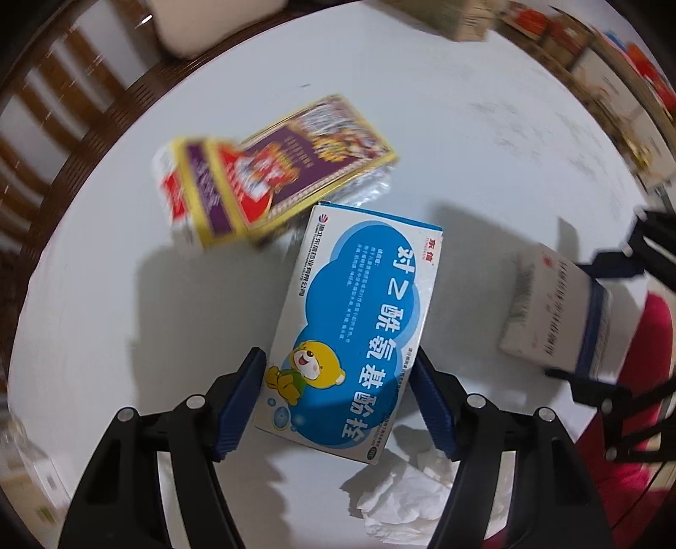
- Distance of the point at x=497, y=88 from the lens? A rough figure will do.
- 14 cm.
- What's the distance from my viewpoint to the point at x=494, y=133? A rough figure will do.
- 13 cm.
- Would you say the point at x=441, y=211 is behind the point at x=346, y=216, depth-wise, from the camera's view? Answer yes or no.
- Yes.
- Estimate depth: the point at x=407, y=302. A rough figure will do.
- 10 cm.
